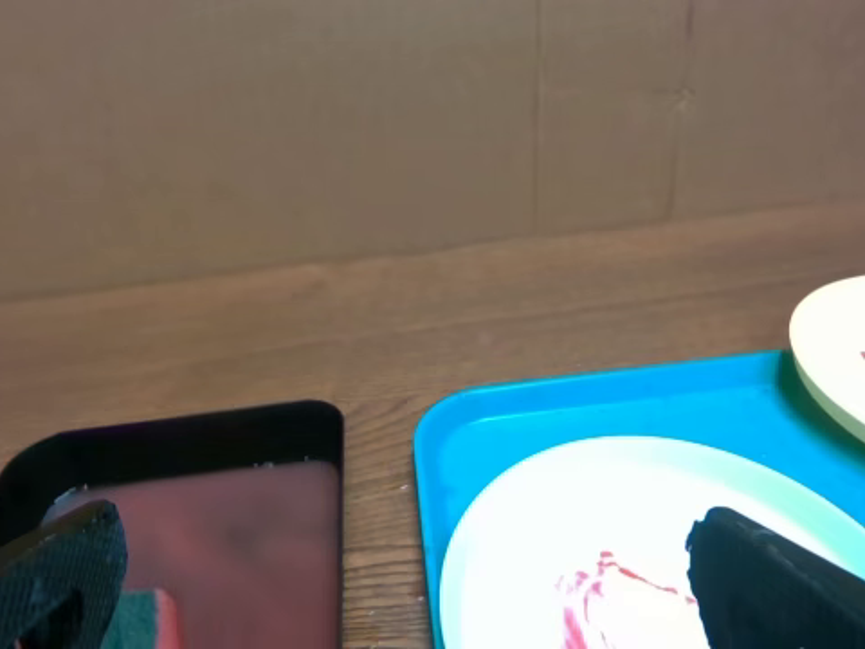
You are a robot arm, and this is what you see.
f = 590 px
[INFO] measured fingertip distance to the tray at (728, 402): 33.0 cm
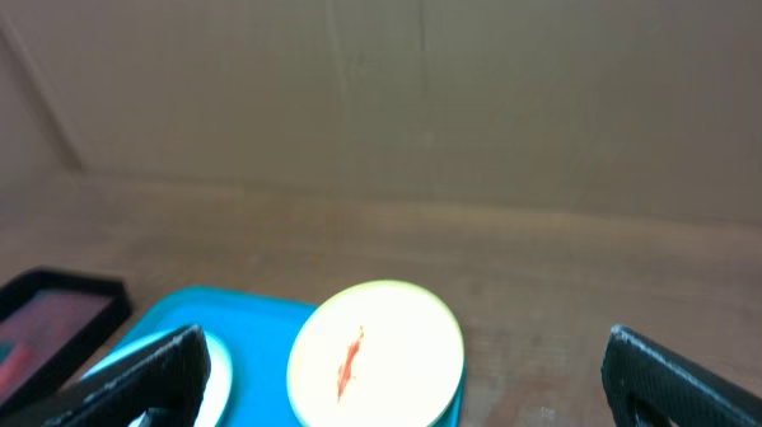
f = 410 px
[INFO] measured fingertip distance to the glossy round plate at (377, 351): 39.9 cm
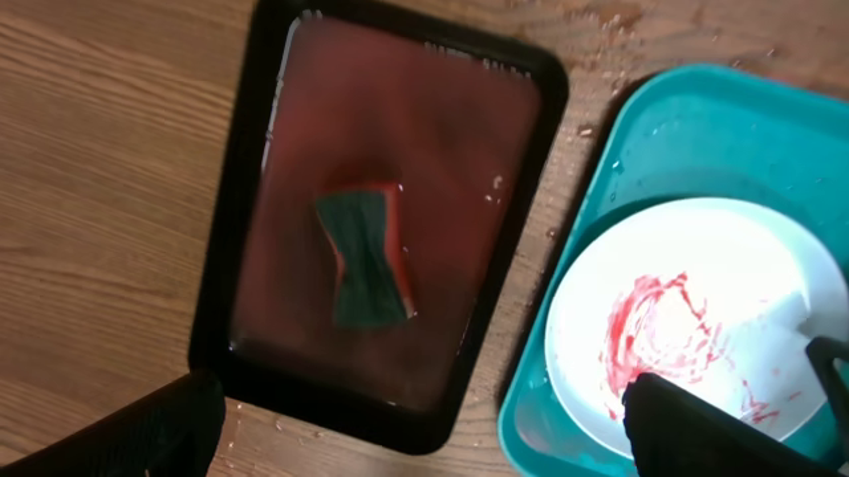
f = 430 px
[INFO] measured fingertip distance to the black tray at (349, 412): 25.0 cm
